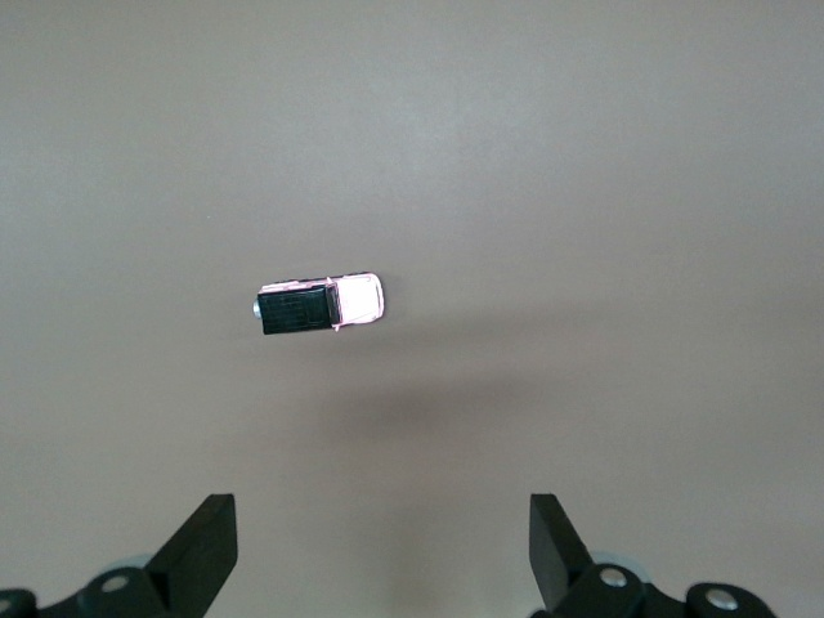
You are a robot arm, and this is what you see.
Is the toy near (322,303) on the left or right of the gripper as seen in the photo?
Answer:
left
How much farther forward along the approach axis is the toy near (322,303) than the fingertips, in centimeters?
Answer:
approximately 33.5 cm
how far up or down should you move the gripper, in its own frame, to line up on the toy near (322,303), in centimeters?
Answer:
4.4 cm up
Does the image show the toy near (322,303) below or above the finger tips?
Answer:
above
